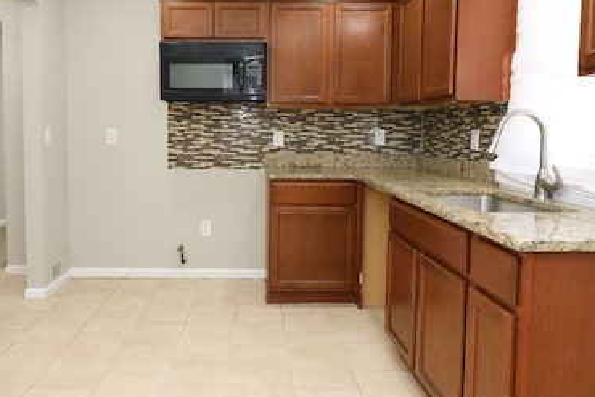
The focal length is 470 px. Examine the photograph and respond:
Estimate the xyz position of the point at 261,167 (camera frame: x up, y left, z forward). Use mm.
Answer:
(242, 292, 3659)

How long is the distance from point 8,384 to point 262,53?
238 centimetres

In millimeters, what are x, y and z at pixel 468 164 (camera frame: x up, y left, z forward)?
(212, -1020, 2974)

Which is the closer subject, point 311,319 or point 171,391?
point 171,391

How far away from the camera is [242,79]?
125 inches

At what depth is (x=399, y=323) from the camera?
2.36 meters

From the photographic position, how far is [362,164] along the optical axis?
3718mm

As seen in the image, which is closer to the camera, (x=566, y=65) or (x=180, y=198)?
(x=566, y=65)

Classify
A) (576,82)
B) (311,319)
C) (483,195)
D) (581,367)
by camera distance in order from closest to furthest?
1. (581,367)
2. (576,82)
3. (483,195)
4. (311,319)

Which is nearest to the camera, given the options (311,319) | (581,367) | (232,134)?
(581,367)

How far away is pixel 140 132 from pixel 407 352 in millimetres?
2449

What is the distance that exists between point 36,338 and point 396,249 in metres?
2.02

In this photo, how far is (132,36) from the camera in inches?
135

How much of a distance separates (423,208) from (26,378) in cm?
196

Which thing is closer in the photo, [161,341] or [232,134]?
[161,341]

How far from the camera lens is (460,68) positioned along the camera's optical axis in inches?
95.7

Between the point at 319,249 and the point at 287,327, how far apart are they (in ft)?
1.84

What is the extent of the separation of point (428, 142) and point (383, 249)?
3.17 feet

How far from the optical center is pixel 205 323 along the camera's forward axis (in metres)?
2.87

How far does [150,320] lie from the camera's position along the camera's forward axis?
2883mm

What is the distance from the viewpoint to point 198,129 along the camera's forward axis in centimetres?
357

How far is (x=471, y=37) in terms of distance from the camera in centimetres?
241

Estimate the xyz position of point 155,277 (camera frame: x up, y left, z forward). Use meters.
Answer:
(-0.62, 1.13, 3.69)
